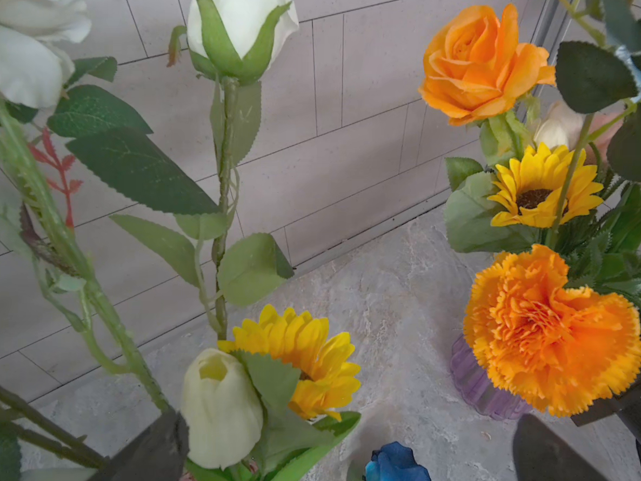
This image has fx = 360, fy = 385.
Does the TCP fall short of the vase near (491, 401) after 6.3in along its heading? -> yes
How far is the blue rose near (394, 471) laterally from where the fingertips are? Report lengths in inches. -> right: 1.6
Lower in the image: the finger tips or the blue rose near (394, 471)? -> the blue rose near (394, 471)
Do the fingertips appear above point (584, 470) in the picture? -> yes
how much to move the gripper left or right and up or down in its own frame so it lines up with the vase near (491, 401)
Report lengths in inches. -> right: 6.2, then down: 10.7
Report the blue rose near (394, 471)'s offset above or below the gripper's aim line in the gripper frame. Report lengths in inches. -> down: 10.6
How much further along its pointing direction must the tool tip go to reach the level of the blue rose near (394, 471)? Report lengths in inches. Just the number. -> 5.7
